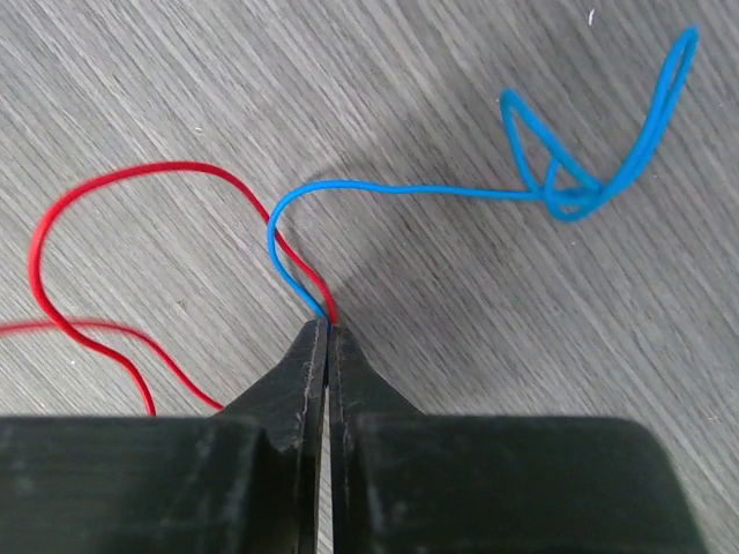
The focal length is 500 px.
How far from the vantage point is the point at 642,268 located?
0.442 ft

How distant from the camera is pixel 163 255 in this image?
15.0 cm

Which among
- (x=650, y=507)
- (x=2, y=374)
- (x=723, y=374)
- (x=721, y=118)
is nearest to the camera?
(x=650, y=507)

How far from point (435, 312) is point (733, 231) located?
0.076m

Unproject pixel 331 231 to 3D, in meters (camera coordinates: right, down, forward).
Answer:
(-0.011, -0.013, 0.141)

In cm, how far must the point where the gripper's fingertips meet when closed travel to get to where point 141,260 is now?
6.2

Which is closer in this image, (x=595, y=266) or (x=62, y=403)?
(x=595, y=266)

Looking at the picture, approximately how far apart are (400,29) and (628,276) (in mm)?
87

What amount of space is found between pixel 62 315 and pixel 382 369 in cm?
10.9

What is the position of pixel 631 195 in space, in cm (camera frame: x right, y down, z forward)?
(6.5, -2.0, 12.9)

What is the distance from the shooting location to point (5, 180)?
148 mm

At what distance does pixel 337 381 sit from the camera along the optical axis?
99mm

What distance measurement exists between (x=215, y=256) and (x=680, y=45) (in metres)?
0.129

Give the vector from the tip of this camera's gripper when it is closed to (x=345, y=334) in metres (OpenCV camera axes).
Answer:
(0.007, -0.002, -0.015)

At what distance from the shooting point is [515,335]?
0.476 feet

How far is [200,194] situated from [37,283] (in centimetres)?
6.8

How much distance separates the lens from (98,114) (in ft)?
0.451

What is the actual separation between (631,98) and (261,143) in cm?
9.2

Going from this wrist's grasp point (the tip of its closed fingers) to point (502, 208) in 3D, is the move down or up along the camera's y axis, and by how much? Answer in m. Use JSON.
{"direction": "up", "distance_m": 0.035}

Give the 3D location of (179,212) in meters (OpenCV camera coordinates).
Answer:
(-0.056, -0.019, 0.145)

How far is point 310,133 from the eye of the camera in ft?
0.435

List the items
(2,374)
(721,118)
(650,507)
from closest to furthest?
(650,507) < (721,118) < (2,374)

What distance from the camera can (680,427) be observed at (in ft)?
0.486

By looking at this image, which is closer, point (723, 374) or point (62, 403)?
point (723, 374)

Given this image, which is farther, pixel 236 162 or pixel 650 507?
pixel 236 162

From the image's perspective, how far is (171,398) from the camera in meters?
0.168

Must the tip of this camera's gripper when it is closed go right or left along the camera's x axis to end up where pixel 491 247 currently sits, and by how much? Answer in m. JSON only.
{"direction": "right", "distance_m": 0.046}
